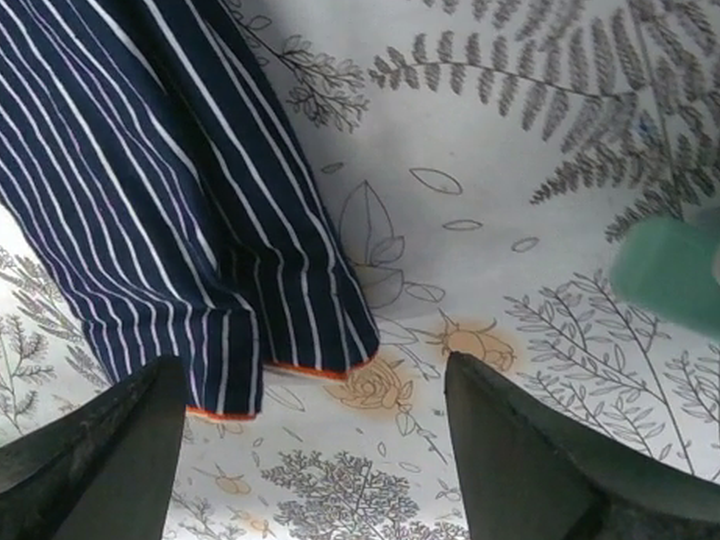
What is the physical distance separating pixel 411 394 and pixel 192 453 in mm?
104

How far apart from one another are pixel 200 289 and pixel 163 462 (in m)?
0.04

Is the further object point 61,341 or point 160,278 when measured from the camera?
point 61,341

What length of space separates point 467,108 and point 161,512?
0.329 ft

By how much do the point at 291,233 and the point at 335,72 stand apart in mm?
36

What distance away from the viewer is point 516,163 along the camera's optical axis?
148mm

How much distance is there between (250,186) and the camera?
14.0cm

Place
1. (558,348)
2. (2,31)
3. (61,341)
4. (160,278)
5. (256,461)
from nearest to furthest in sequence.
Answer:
(2,31), (160,278), (558,348), (61,341), (256,461)

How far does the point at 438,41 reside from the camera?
0.13 m

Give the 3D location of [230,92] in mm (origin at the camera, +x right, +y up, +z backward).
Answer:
(-25, 34, -129)

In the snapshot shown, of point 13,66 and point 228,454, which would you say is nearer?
point 13,66

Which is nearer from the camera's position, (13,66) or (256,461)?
(13,66)

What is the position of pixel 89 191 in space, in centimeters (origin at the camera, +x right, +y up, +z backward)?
(-6.2, 1.8, -15.0)

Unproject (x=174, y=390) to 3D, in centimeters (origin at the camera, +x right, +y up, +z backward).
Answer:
(-3.7, -2.4, -13.2)

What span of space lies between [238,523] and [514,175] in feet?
0.69

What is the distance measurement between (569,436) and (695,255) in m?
0.06

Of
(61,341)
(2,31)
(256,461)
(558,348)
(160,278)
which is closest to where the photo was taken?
(2,31)

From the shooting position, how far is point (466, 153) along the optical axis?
0.490ft

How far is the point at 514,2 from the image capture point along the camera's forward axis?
12.7cm

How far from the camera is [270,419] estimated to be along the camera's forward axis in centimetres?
23.4

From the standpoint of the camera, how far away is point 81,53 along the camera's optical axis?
12.4 cm

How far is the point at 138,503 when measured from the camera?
106 mm

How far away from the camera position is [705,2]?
120 mm
